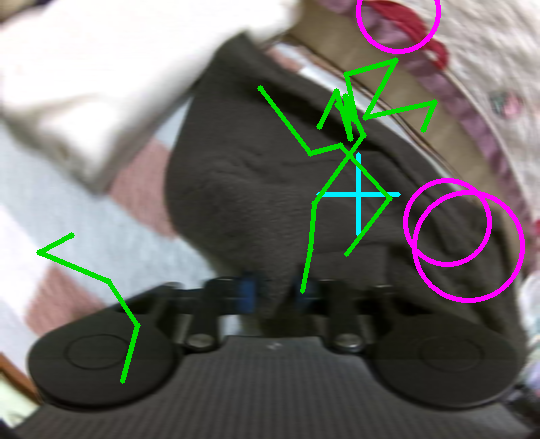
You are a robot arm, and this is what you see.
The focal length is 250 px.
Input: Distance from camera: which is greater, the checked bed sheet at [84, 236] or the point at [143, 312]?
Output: The checked bed sheet at [84, 236].
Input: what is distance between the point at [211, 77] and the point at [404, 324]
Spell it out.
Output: Two hundred twenty-seven millimetres.
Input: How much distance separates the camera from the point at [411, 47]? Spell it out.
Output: Three hundred three millimetres.
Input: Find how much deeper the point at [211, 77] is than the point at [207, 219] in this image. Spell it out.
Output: Forty-two millimetres.
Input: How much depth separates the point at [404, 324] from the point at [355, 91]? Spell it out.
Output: Three hundred twenty-five millimetres.
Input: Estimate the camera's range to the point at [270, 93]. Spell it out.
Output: Two hundred sixteen millimetres.
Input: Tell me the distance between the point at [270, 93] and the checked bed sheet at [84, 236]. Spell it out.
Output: One hundred ninety-six millimetres.
